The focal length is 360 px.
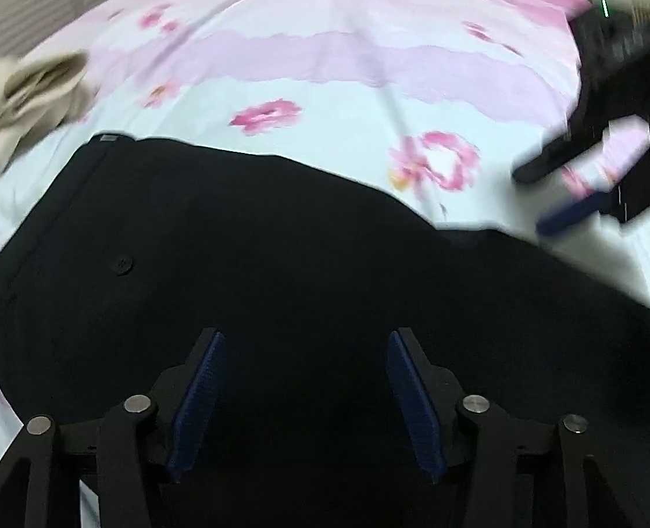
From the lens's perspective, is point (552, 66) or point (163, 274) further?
point (552, 66)

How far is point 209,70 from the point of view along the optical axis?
36.9cm

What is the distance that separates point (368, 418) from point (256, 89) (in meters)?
0.32

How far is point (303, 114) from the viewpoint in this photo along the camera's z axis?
309 mm

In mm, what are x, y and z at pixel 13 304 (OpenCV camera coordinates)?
(-209, 31, 172)

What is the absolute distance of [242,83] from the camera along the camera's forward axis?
1.135ft

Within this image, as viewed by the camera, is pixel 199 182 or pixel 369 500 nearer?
pixel 369 500

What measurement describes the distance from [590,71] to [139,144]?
0.30m

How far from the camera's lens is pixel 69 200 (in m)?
0.21

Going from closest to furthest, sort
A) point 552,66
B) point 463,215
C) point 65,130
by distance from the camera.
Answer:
1. point 463,215
2. point 65,130
3. point 552,66

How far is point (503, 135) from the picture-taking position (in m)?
0.30

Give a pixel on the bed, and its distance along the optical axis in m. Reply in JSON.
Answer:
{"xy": [339, 41], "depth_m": 0.383}

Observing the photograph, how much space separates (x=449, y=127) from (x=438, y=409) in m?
0.29

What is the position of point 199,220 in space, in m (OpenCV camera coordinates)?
(-0.074, -0.025, 0.202)

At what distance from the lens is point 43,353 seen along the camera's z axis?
15.9 centimetres

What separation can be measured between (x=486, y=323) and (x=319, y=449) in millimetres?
110

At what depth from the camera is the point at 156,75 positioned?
0.37m

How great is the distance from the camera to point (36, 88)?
0.911 ft

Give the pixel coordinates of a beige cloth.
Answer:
(2, 111)
